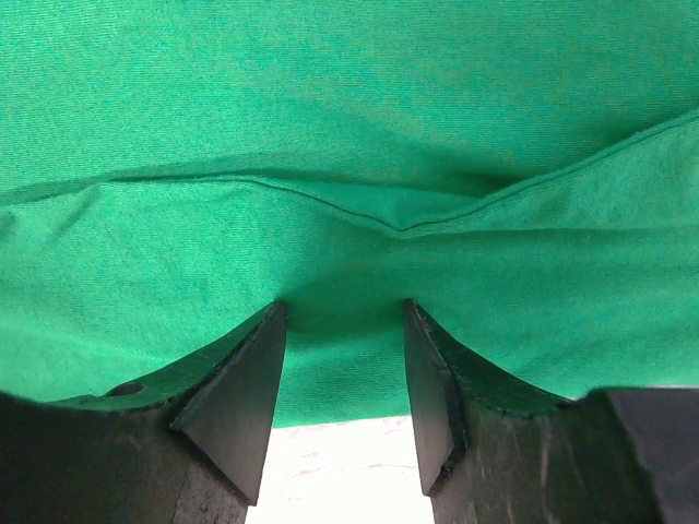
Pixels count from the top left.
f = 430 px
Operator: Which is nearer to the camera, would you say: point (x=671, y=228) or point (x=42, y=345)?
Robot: point (x=671, y=228)
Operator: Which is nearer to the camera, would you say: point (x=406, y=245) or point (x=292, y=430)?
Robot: point (x=406, y=245)
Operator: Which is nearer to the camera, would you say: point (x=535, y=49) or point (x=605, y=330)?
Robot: point (x=535, y=49)
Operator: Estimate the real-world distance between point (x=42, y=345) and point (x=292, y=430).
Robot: ~10.3 centimeters
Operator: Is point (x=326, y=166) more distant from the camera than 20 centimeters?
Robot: no
